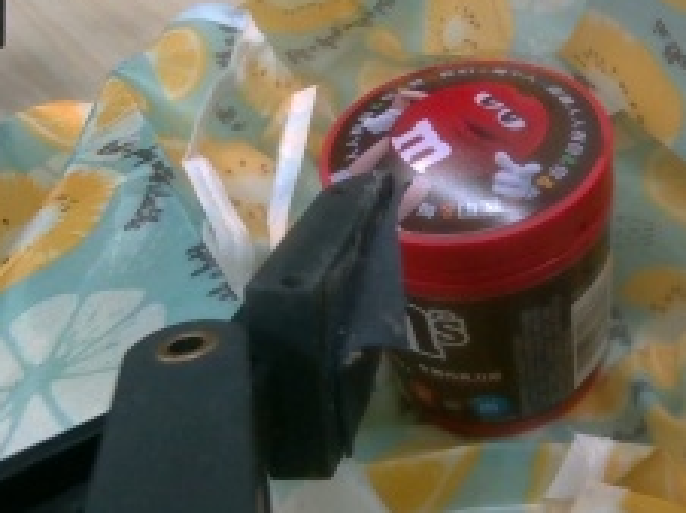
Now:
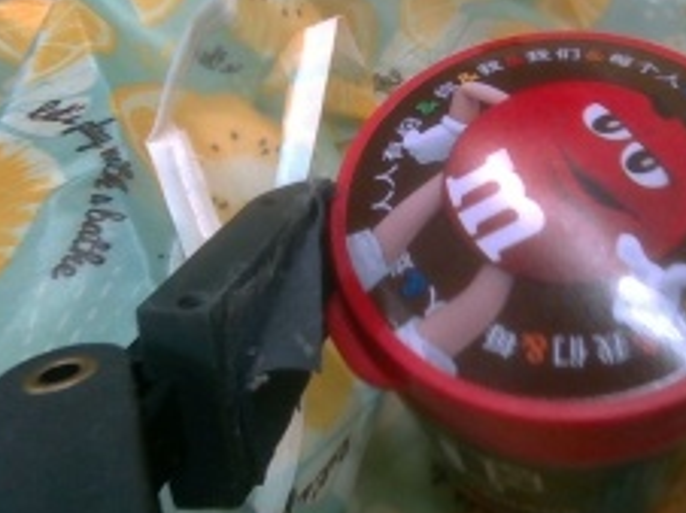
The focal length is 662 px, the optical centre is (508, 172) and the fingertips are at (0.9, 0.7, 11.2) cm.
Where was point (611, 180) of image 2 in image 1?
[491, 127]
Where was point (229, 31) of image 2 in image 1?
[239, 95]
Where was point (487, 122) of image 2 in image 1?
[415, 108]
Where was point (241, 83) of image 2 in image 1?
[245, 134]
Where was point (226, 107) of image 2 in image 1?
[235, 148]
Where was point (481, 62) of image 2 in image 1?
[411, 80]
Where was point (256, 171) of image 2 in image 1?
[259, 183]
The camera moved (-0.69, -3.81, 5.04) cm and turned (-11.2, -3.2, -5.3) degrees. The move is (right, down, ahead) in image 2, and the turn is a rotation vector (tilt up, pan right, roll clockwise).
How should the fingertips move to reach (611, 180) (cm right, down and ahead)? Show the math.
In image 1: (491, 127)
Lens distortion: small
With the camera's turn undone = (491, 127) rotated by (11.2, 3.2, 5.3) degrees = (539, -6)
Parallax in y = -6 - 180 = -186 px
Pixels from centre = -6 - 172 = -178 px
Depth = (focal length * move down - pixels from centre * move ahead) / parallax = (662 * (-3.81) - (-178) * 5.04) / (-186) = (-2522.22 - (-897.12)) / (-186) = -1625.1 / (-186) = 8.7 cm
Right of the camera = (x - centre x) * depth / focal length = (611 - 508) * 8.7 / 662 = 1.4 cm
Down from the camera = (y - centre y) * depth / focal length = (180 - 172) * 8.7 / 662 = 0.1 cm
Offset = (right, down, depth) - fingertips = (1.4, 0.1, 8.7) - (0.9, 0.7, 11.2) = (0.5, -0.6, -2.5) cm
Is that point where the fingertips would close? maybe
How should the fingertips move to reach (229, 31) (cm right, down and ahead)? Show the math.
In image 1: (239, 95)
Lens distortion: small
With the camera's turn undone = (239, 95) rotated by (11.2, 3.2, 5.3) degrees = (284, -62)
Parallax in y = -62 - 31 = -93 px
Pixels from centre = -62 - 172 = -234 px
Depth = (focal length * move down - pixels from centre * move ahead) / parallax = (662 * (-3.81) - (-234) * 5.04) / (-93) = (-2522.22 - (-1179.36)) / (-93) = -1342.86 / (-93) = 14.4 cm
Right of the camera = (x - centre x) * depth / focal length = (229 - 508) * 14.4 / 662 = -6.1 cm
Down from the camera = (y - centre y) * depth / focal length = (31 - 172) * 14.4 / 662 = -3.1 cm
Offset = (right, down, depth) - fingertips = (-6.1, -3.1, 14.4) - (0.9, 0.7, 11.2) = (-7.0, -3.8, 3.2) cm
Is that point where the fingertips would close? no
